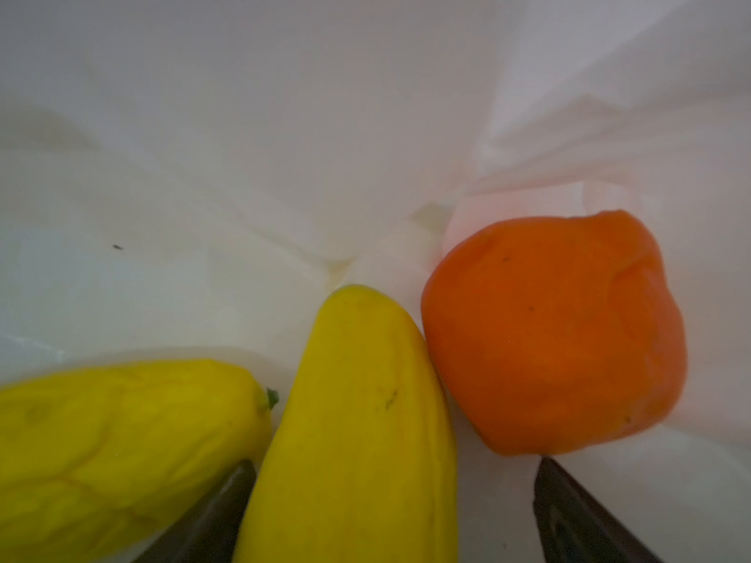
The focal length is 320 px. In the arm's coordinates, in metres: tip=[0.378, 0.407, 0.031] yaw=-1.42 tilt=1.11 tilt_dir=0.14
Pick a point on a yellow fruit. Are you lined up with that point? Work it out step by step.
Yellow fruit: at (358, 386)
Going straight down, the gripper lands at: (391, 477)
Offset right in the image ≈ -0.009 m
Offset up in the image ≈ 0.018 m
Image right, in the arm's axes = (cos(yaw), sin(yaw)) = (cos(-1.42), sin(-1.42)) = (0.150, -0.989)
Image up, in the arm's axes = (-sin(yaw), cos(yaw)) = (0.989, 0.150)
Move = offset right · image right + offset up · image up = -0.009 · (0.150, -0.989) + 0.018 · (0.989, 0.150) = (0.016, 0.012) m
Target = tip + move = (0.378, 0.407) + (0.016, 0.012) = (0.394, 0.419) m
Distance to move = √(0.016² + 0.012²) = 0.02000 m
Lined up (within 0.02 m)? 0.02000 ≥ 0.02, so no
